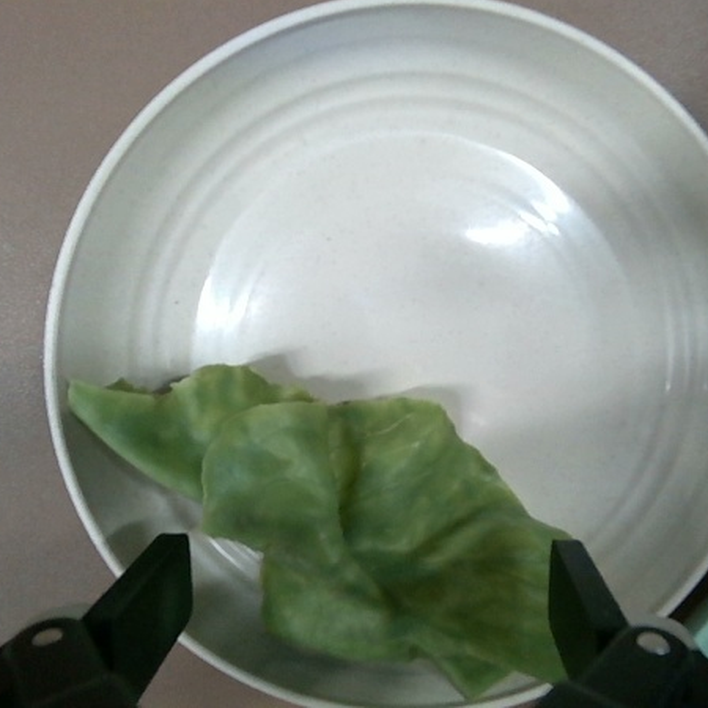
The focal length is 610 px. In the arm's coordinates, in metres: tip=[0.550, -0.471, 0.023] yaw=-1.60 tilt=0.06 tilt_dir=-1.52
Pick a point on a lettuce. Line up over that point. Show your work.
Lettuce: pixel (375, 537)
Going straight down, the gripper lands at: (371, 567)
Error right in the image ≈ 0.002 m
Error up in the image ≈ 0.010 m
Image right, in the arm's axes = (cos(yaw), sin(yaw)) = (cos(-1.60), sin(-1.60)) = (-0.029, -1.000)
Image up, in the arm's axes = (-sin(yaw), cos(yaw)) = (1.000, -0.029)
Move = error right × image right + error up × image up = 0.002 × (-0.029, -1.000) + 0.010 × (1.000, -0.029) = (0.010, -0.002) m
Target = tip + move = (0.550, -0.471) + (0.010, -0.002) = (0.560, -0.473) m
Distance to move = √(0.010² + (-0.002)²) = 0.010 m
Lined up to begin with (within 0.02 m)? 0.010 < 0.02, so yes
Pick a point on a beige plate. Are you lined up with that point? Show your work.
Beige plate: pixel (107, 236)
Going straight down, the gripper lands at: (371, 567)
Error right in the image ≈ -0.067 m
Error up in the image ≈ 0.090 m
Image right, in the arm's axes = (cos(yaw), sin(yaw)) = (cos(-1.60), sin(-1.60)) = (-0.029, -1.000)
Image up, in the arm's axes = (-sin(yaw), cos(yaw)) = (1.000, -0.029)
Move = error right × image right + error up × image up = -0.067 × (-0.029, -1.000) + 0.090 × (1.000, -0.029) = (0.092, 0.064) m
Target = tip + move = (0.550, -0.471) + (0.092, 0.064) = (0.642, -0.407) m
Distance to move = √(0.092² + 0.064²) = 0.112 m
Lined up (within 0.02 m)? 0.112 ≥ 0.02, so no
